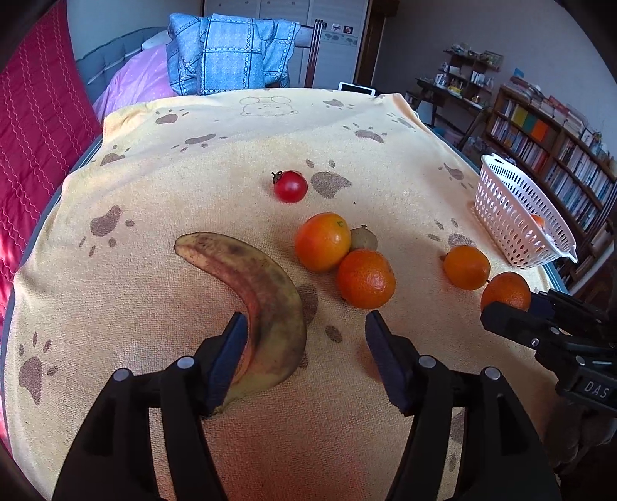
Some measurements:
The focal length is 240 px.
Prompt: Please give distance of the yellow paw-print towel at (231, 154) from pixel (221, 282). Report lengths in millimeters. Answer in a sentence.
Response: The vector from the yellow paw-print towel at (231, 154) to pixel (221, 282) has a length of 151 millimeters.

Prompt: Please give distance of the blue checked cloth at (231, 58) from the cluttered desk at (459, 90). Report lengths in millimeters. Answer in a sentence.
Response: The vector from the blue checked cloth at (231, 58) to the cluttered desk at (459, 90) has a length of 2463 millimeters.

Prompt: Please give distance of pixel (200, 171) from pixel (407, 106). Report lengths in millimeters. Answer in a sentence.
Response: The vector from pixel (200, 171) to pixel (407, 106) has a length of 476 millimeters.

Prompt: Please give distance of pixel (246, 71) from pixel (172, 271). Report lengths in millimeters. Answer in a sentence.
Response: The vector from pixel (246, 71) to pixel (172, 271) has a length of 604 millimeters.

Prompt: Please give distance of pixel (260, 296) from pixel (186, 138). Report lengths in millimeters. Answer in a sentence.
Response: The vector from pixel (260, 296) to pixel (186, 138) has a length of 266 millimeters.

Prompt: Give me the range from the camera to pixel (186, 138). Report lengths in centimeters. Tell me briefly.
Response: Pixel (186, 138) lies at roughly 26.5 centimeters from the camera.

